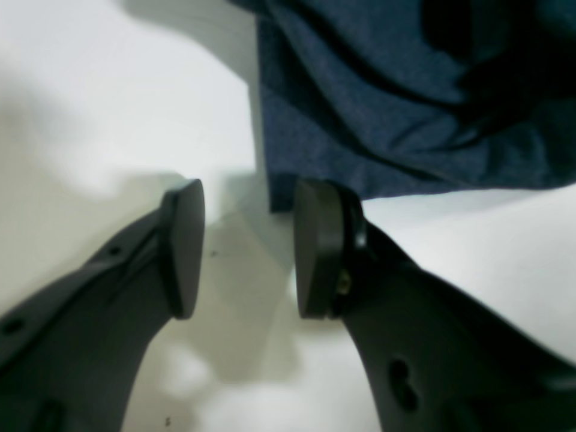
Is the camera more than 0.05 meters away from the spot at (x=318, y=291)? Reply YES or NO. -> YES.
Depth ordering question: the spot at (x=515, y=224) in front of the spot at (x=327, y=234) relative to the camera? Reply YES or NO. -> NO.
How far do you reckon the spot at (x=288, y=75) is from the shirt at (x=407, y=90)? -> I get 0.043 meters.
Camera distance of the shirt at (x=407, y=90)? -> 0.123 meters, roughly.
Looking at this photo, what's the depth of the spot at (x=158, y=372)? -> 0.118 meters.
Estimate the true distance between the spot at (x=158, y=372) and the spot at (x=205, y=30). -> They're about 0.130 meters apart.
